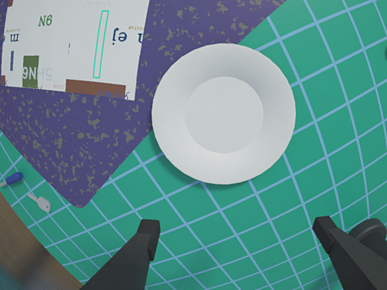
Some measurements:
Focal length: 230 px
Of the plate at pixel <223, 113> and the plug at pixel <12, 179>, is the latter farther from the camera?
Yes
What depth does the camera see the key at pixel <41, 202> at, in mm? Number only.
286
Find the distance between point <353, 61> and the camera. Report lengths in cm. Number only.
20.0
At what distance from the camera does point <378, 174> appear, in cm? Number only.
24.5
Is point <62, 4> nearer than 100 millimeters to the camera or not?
No
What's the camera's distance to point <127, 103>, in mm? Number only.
232
